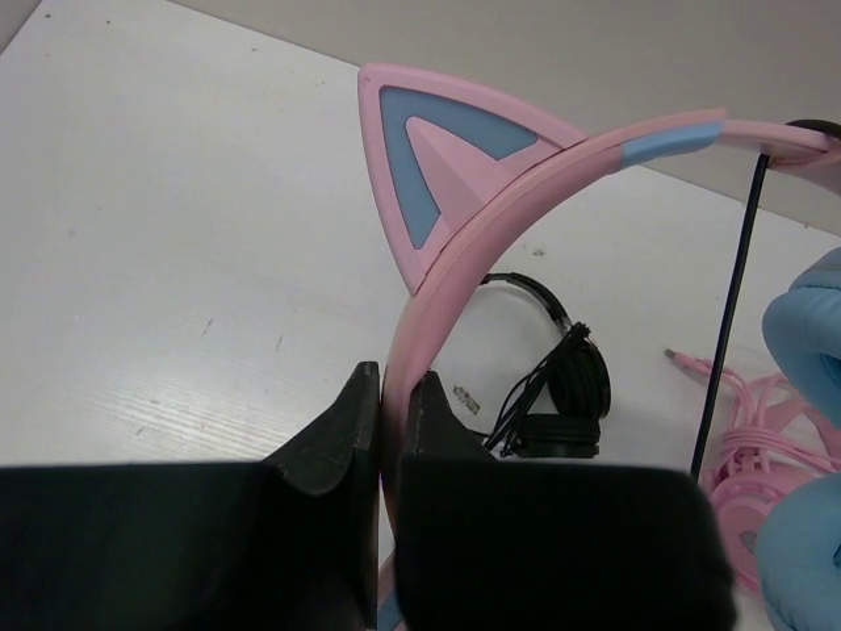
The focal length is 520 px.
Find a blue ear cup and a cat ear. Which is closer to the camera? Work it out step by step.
Blue ear cup: at (798, 544), depth ≈ 14.8 cm
Cat ear: at (448, 141), depth ≈ 11.8 cm
Comparison: 11.8 < 14.8
Closer: cat ear
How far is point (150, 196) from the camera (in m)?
0.482
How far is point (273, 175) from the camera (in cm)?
50.5
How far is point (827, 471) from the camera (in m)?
0.405
